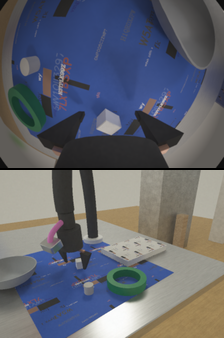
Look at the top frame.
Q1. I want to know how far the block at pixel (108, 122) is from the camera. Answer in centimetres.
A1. 10 cm

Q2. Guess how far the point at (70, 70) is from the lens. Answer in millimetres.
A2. 97 mm

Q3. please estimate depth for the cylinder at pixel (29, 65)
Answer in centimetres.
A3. 7 cm

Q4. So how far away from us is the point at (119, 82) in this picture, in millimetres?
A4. 108 mm

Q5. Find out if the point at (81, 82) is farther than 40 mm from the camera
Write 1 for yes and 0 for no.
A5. 1

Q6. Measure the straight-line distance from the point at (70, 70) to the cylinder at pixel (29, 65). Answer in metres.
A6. 0.06 m

